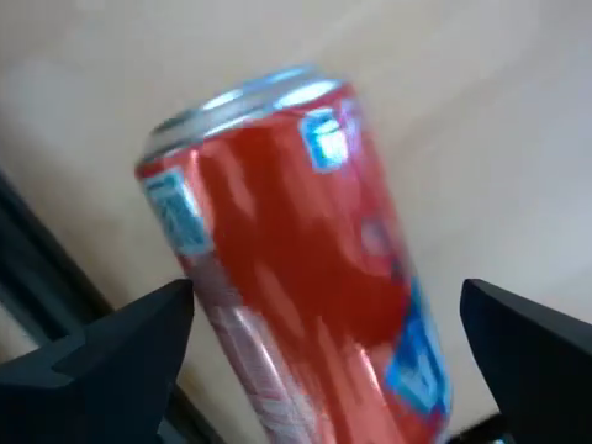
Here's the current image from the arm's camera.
### Would you say pixel (590,334) sits under 3.7 cm away from the camera? (yes/no)
no

### quick q: pixel (36,200) under 30 cm from the cam? (yes/no)
yes

### Which sits further from the lens, pixel (465,75) or pixel (447,307)?
pixel (447,307)

